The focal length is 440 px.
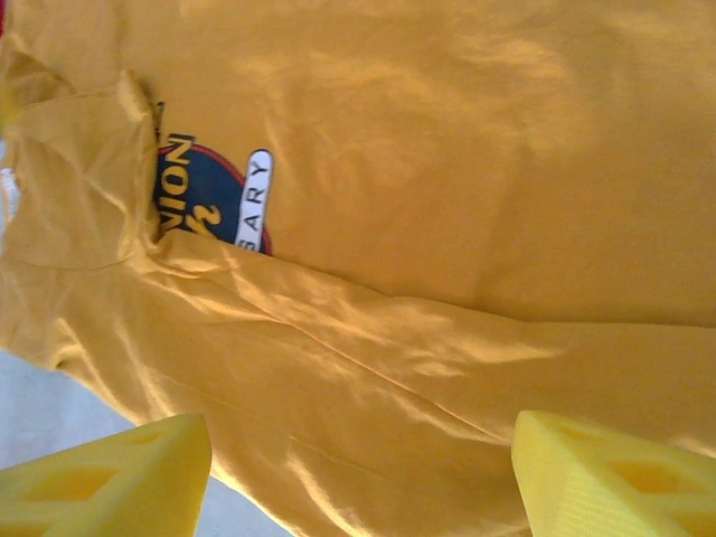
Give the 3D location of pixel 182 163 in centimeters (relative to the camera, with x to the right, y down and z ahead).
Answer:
(-10.7, -6.7, 27.5)

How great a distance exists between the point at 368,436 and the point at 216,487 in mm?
127

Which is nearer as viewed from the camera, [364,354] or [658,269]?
[658,269]

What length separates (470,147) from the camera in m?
0.186

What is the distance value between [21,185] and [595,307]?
445 millimetres

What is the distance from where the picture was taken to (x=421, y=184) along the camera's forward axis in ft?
0.647

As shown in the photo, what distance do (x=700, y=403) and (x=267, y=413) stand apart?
0.615 feet

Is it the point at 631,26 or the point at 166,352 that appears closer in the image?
the point at 631,26

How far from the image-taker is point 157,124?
287 millimetres

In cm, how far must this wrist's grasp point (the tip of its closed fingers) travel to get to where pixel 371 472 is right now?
12.5

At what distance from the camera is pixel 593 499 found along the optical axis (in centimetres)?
6.3

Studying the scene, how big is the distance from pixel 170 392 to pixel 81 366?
11.3cm

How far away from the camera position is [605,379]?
0.499 feet

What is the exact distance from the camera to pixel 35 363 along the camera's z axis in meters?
0.371

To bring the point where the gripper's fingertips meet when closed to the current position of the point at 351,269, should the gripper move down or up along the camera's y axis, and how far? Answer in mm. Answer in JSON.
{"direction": "up", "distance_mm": 36}

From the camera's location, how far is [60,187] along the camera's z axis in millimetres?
349

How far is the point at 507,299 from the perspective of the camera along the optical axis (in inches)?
7.09

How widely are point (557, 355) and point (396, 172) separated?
0.103 metres

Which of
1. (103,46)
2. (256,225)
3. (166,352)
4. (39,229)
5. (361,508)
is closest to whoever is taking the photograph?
(361,508)

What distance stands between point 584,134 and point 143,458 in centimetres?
17.5

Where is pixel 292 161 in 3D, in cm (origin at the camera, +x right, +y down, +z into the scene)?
(-3.2, -5.7, 23.2)

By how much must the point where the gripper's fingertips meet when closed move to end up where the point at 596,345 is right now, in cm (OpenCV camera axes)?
(8.7, -0.8, 6.5)

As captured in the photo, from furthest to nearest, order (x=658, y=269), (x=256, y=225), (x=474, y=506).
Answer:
(x=256, y=225)
(x=474, y=506)
(x=658, y=269)

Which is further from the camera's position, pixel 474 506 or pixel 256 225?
pixel 256 225

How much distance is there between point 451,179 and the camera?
0.190 m

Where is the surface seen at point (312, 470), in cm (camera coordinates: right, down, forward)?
(-2.0, 10.0, 21.8)

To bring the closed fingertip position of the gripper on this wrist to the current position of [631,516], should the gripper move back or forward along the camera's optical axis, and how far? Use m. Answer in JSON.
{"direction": "back", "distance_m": 0.038}
